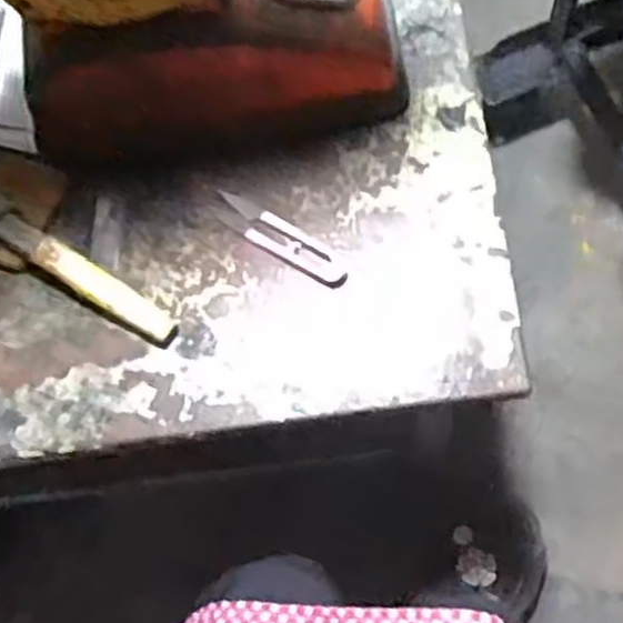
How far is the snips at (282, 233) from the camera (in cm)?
52.7
